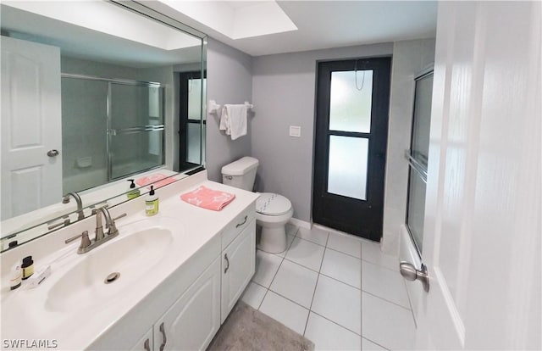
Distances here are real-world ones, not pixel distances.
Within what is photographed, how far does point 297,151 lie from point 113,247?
196 centimetres

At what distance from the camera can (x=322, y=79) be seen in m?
2.50

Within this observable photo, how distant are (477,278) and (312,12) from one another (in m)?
1.68

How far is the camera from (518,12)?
1.01ft

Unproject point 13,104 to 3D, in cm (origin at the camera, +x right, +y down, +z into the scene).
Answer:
(-105, -29, 95)

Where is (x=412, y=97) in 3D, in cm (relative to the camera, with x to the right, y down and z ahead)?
(125, -69, 207)

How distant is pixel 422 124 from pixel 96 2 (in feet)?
7.33

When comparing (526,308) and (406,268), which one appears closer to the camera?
(526,308)

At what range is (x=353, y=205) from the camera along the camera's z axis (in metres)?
2.57

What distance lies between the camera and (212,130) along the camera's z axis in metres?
2.18

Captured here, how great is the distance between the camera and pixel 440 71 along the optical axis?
0.65 meters

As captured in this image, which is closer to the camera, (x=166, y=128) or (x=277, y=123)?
(x=166, y=128)

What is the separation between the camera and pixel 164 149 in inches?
67.3

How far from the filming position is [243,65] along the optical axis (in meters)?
2.51

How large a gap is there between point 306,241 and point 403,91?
1.72 meters

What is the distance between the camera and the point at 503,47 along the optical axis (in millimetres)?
343

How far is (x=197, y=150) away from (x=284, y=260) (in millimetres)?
1287

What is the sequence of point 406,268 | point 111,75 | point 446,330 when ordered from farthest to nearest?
1. point 111,75
2. point 406,268
3. point 446,330

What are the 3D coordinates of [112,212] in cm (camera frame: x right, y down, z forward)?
(-87, 20, 128)

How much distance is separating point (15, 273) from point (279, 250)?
184 cm

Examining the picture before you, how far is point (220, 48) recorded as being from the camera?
7.02 ft

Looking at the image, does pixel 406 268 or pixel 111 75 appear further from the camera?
pixel 111 75

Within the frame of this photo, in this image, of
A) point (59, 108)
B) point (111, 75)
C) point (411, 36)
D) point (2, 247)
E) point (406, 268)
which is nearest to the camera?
point (406, 268)
